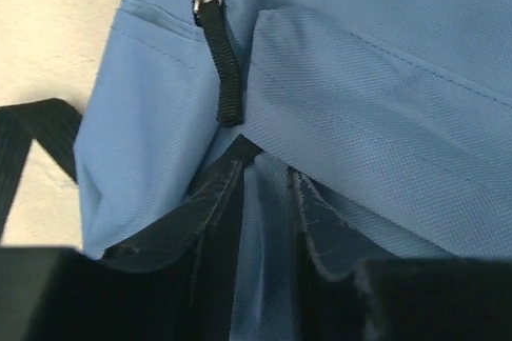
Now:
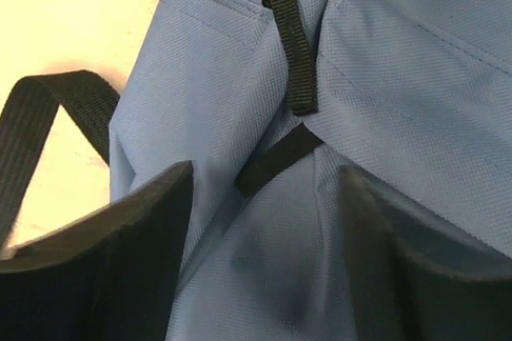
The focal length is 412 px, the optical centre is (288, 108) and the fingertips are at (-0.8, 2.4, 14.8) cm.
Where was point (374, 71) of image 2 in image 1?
[306, 76]
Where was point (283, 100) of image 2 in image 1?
[217, 113]
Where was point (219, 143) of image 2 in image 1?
[171, 159]
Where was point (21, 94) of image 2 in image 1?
out of view
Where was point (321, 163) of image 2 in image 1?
[262, 169]
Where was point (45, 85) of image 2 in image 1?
[17, 114]
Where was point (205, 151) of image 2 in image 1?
[159, 167]
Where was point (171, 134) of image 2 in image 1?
[128, 153]
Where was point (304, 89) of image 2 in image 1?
[232, 102]
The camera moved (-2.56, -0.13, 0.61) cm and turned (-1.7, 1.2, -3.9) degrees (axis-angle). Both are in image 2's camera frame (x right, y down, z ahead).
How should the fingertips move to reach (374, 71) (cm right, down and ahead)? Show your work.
Match in image 1: (306, 76)
Lens distortion: small
With the camera's turn undone = (306, 76) rotated by (1.7, -1.2, 3.9) degrees = (300, 65)
Shift in x = 300 - 374 = -74 px
Pixels from centre = 300 - 288 = 12 px
Depth = (focal length * move right - pixels from centre * move ahead) / shift = (412 * (-2.56) - 12 * 0.61) / (-74) = (-1054.72 - 7.32) / (-74) = -1062.04 / (-74) = 14.4 cm
Right of the camera = (x - centre x) * depth / focal length = (374 - 288) * 14.4 / 412 = 3.0 cm
Down from the camera = (y - centre y) * depth / focal length = (71 - 108) * 14.4 / 412 = -1.3 cm
Offset = (right, down, depth) - fingertips = (3.0, -1.3, 14.4) - (-0.8, 2.4, 14.8) = (3.8, -3.7, -0.4) cm
Between the fingers? no
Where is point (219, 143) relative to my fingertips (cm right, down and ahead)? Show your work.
Match in image 1: (171, 159)
Lens distortion: small
With the camera's turn undone = (171, 159) rotated by (1.7, -1.2, 3.9) degrees = (159, 139)
Shift in x = 159 - 219 = -60 px
Pixels from centre = 159 - 288 = -129 px
Depth = (focal length * move right - pixels from centre * move ahead) / shift = (412 * (-2.56) - (-129) * 0.61) / (-60) = (-1054.72 - (-78.69)) / (-60) = -976.03 / (-60) = 16.3 cm
Right of the camera = (x - centre x) * depth / focal length = (219 - 288) * 16.3 / 412 = -2.7 cm
Down from the camera = (y - centre y) * depth / focal length = (143 - 108) * 16.3 / 412 = 1.4 cm
Offset = (right, down, depth) - fingertips = (-2.7, 1.4, 16.3) - (-0.8, 2.4, 14.8) = (-1.9, -1.0, 1.5) cm
Between the fingers? no
